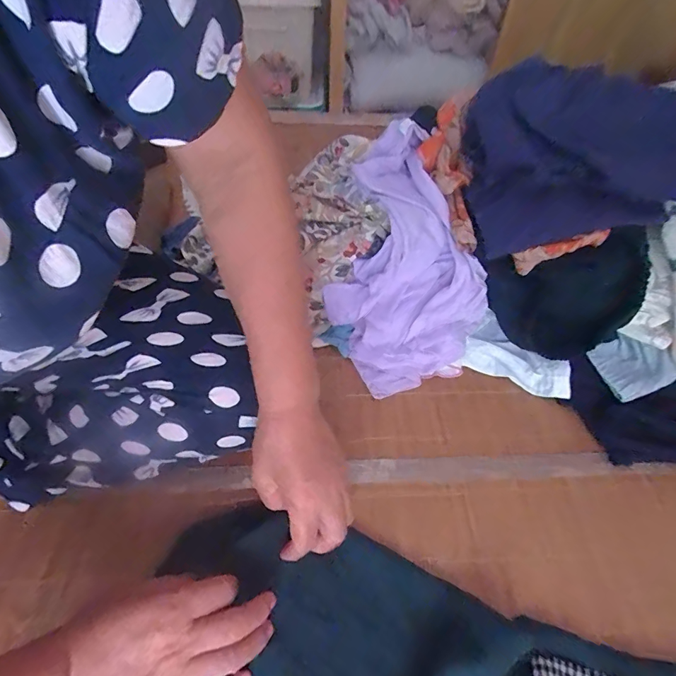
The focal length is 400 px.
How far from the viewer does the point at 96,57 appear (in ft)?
0.58

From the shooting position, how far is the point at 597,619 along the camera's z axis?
1.178 feet

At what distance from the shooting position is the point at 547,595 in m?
0.37

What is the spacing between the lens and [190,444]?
1.220ft

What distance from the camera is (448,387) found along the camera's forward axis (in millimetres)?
503

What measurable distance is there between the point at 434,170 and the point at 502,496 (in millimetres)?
401

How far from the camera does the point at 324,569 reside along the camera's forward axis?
364 mm

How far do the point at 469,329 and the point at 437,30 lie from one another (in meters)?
1.70

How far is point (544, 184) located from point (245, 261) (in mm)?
410

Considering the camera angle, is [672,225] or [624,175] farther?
[624,175]

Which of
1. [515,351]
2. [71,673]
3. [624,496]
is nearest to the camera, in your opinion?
[71,673]

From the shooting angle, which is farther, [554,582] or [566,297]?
[566,297]

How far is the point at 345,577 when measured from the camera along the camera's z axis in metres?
0.36

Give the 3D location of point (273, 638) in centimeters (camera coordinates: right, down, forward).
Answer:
(-5.3, 24.7, 33.0)

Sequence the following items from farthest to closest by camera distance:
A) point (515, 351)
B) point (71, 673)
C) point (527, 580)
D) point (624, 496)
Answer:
point (515, 351), point (624, 496), point (527, 580), point (71, 673)

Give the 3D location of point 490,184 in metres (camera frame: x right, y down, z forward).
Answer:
(0.233, -0.235, 0.613)

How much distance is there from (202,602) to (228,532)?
0.275ft

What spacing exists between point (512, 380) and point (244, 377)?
34.5cm

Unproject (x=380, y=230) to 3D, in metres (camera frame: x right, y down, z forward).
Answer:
(0.057, -0.143, 0.533)

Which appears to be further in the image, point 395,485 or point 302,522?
point 395,485

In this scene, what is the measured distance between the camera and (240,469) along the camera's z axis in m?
0.43

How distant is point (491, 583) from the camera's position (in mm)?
367

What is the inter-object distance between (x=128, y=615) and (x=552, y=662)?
0.33 metres
